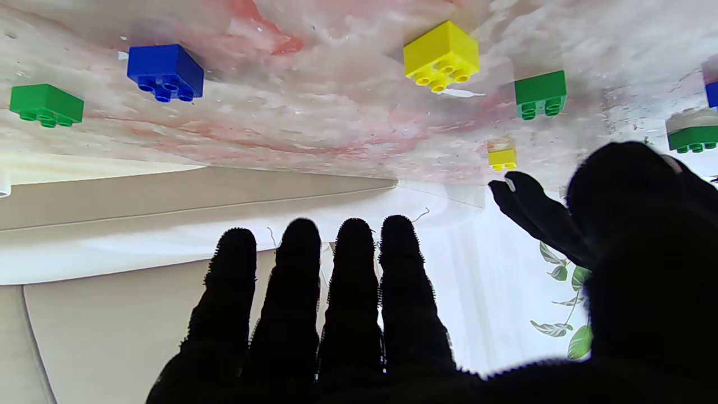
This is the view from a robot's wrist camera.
Q: Can you estimate how wide the yellow brick at (442, 55) actually is? Report lengths in inches.
A: about 1.7 inches
Q: Estimate the real-world distance between the yellow brick at (442, 55) and the blue brick at (165, 69). Report lengths in inches.
A: about 6.3 inches
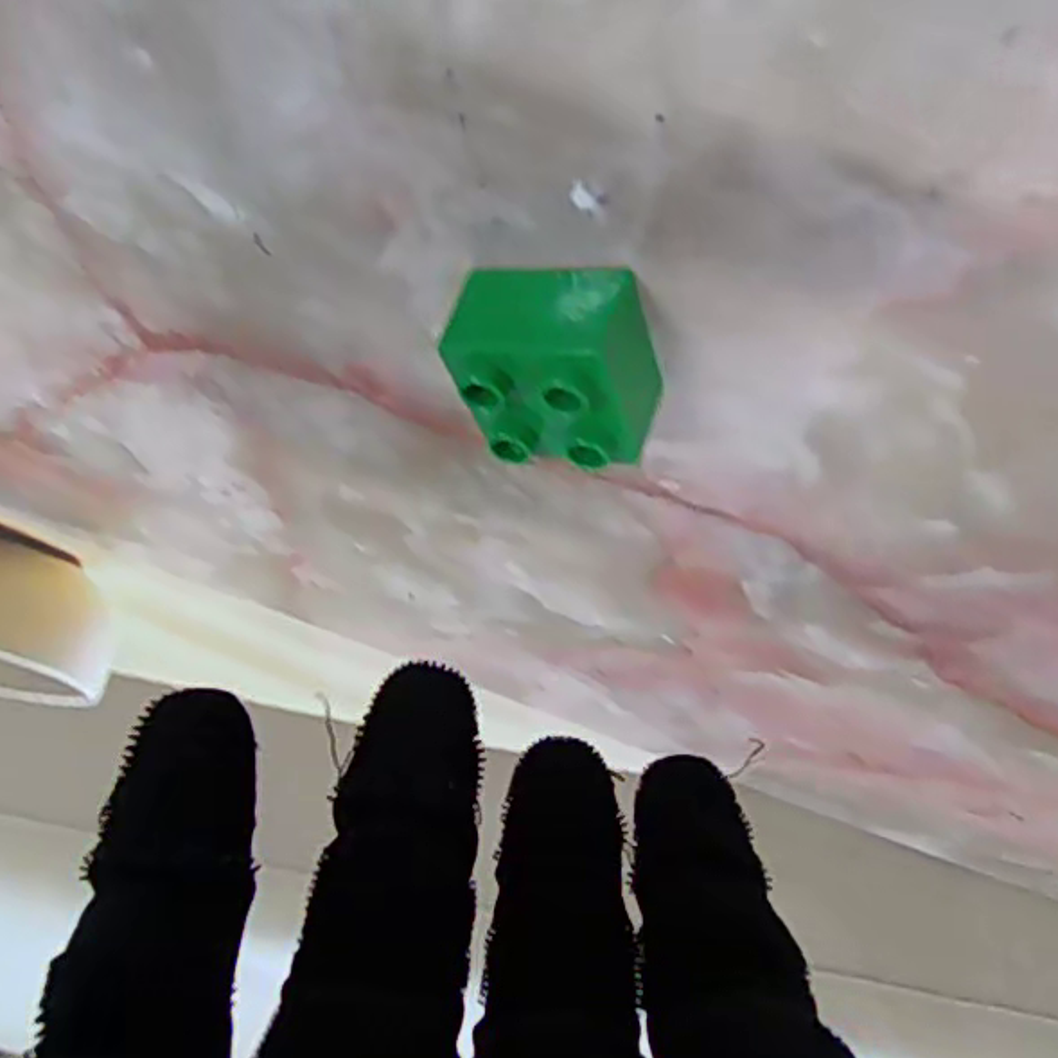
Q: Can you estimate how wide the single green brick actually is? Report lengths in inches.
A: about 1.6 inches
